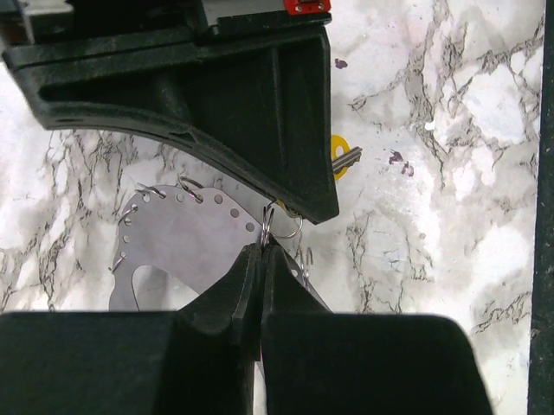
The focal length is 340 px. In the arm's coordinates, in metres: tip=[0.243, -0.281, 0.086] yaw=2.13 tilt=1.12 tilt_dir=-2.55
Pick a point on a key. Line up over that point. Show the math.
Key: at (351, 157)
Spot straight below the gripper: (275, 267)
Gap right in the picture ≈ 0.041 m
Gap up in the picture ≈ 0.051 m
Picture right, in the arm's axes = (cos(yaw), sin(yaw)) = (cos(2.13), sin(2.13)) = (-0.531, 0.848)
Picture up, in the arm's axes = (-sin(yaw), cos(yaw)) = (-0.848, -0.531)
Move = gap right × picture right + gap up × picture up = 0.041 × (-0.531, 0.848) + 0.051 × (-0.848, -0.531) = (-0.065, 0.008) m
Goal = tip + move = (0.243, -0.281) + (-0.065, 0.008) = (0.178, -0.273) m
Distance to move = √((-0.065)² + 0.008²) = 0.065 m
Lined up to begin with (within 0.02 m)? 0.065 ≥ 0.02, so no
